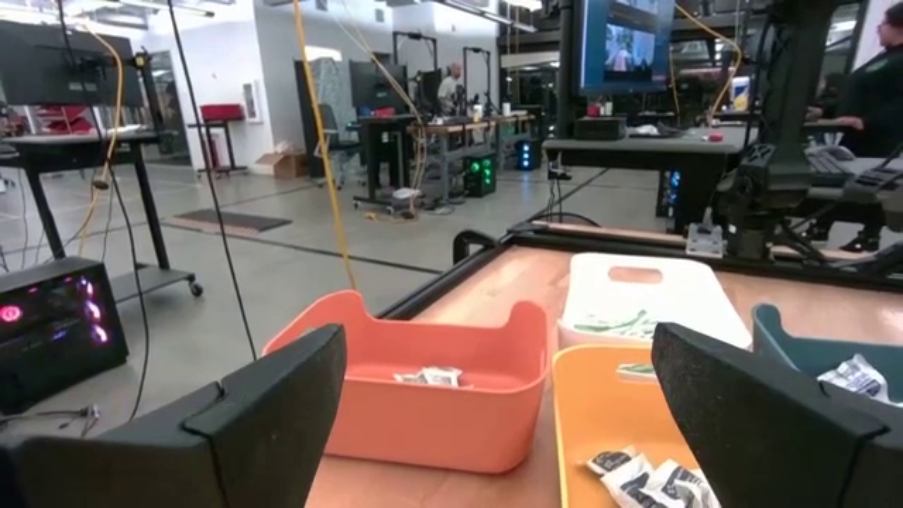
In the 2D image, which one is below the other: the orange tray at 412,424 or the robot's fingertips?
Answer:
The orange tray at 412,424.
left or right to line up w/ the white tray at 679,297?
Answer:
Right.
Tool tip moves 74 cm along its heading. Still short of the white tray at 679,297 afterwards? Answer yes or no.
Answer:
No.
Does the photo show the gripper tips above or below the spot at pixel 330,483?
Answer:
Above.
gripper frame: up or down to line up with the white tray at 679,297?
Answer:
Down.
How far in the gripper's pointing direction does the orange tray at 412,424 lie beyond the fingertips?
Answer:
5.8 in.
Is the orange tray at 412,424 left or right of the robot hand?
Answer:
Left.
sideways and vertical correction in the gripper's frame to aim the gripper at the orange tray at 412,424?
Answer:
Left by 1.5 in, then down by 5.9 in.
